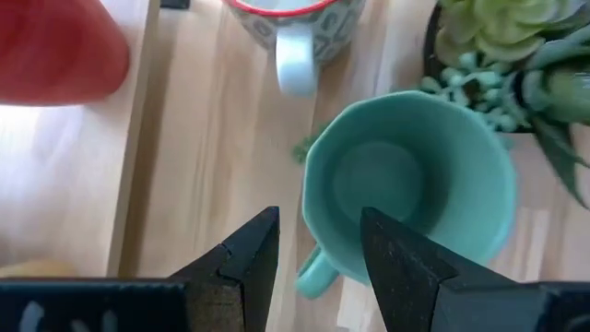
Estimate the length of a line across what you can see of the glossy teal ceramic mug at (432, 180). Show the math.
True size ≈ 8.8 cm
Endpoints: (302, 205), (511, 166)
Apparent size = sqrt((511 - 302)^2 + (205 - 166)^2) = 213 px
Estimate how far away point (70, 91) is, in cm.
16.6
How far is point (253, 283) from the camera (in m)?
0.061
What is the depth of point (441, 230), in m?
0.159
